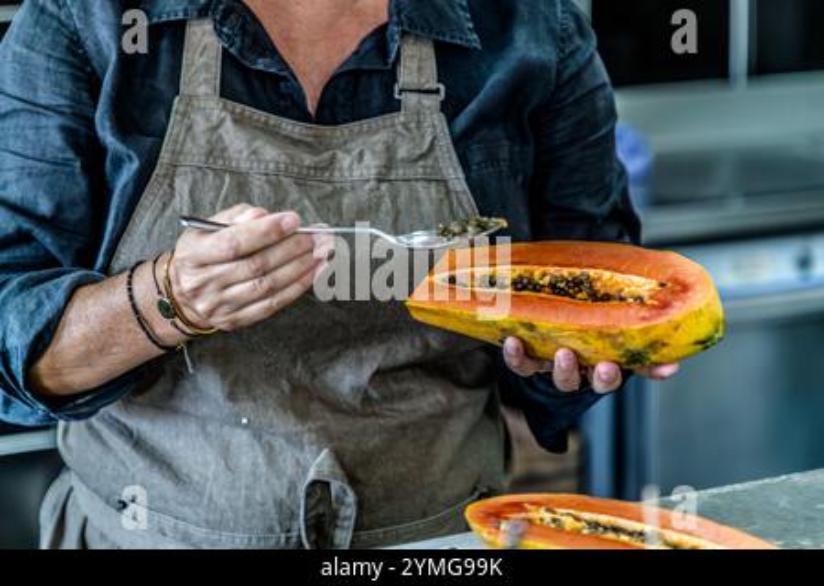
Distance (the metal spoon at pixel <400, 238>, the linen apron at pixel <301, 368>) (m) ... 0.13
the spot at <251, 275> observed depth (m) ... 1.39
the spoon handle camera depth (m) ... 1.39
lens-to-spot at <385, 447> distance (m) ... 1.57
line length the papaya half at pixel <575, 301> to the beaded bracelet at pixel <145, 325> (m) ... 0.28
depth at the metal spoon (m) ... 1.49
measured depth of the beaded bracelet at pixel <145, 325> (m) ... 1.47
